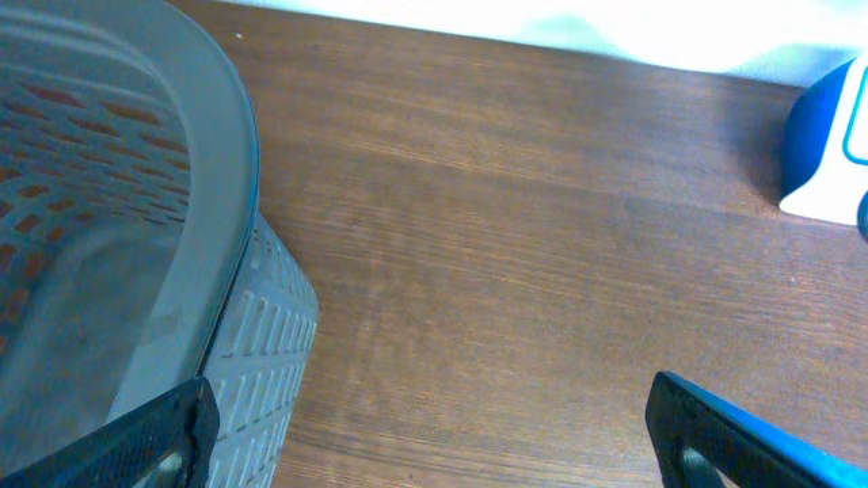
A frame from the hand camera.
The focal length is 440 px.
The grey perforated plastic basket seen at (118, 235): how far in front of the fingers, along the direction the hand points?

27.9 centimetres.

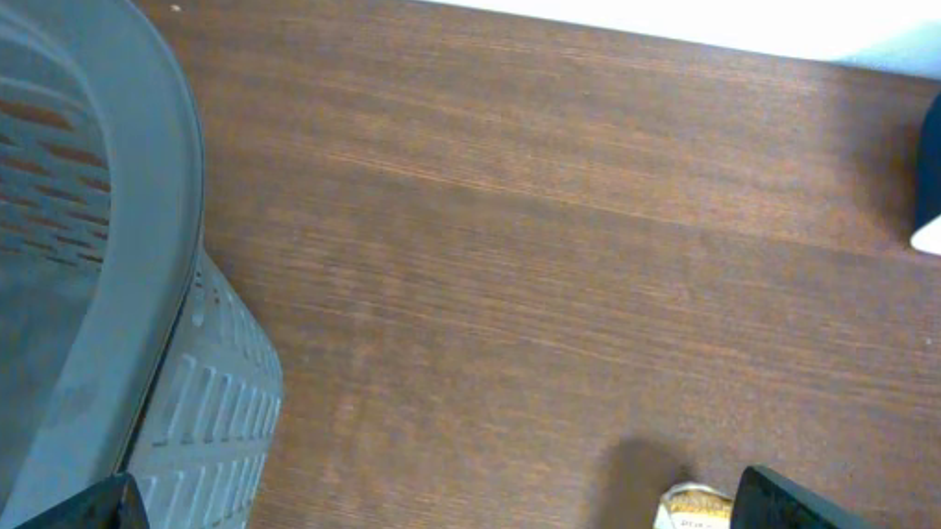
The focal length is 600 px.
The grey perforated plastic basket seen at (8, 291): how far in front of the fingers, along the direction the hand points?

27.5 centimetres.

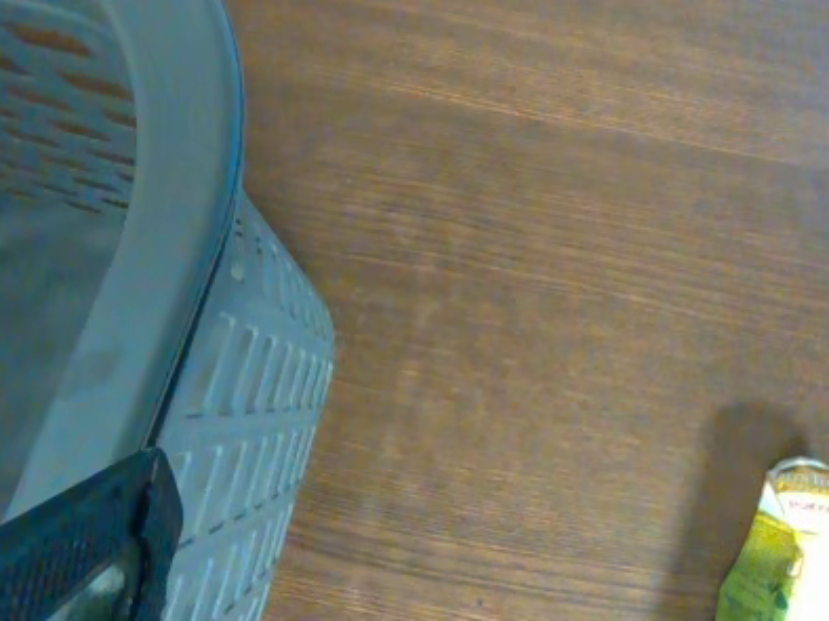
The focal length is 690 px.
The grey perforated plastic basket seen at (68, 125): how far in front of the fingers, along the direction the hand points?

19.7 centimetres.

